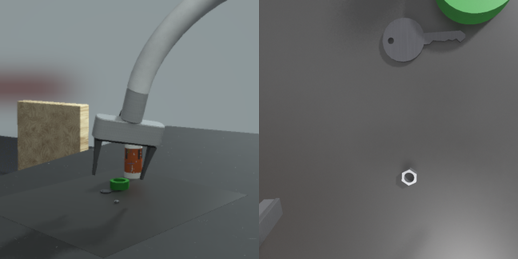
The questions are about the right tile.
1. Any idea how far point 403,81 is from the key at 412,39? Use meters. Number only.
0.03
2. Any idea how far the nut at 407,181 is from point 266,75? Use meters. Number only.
0.12
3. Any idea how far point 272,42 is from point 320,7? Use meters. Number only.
0.04
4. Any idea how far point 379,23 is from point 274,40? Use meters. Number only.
0.07
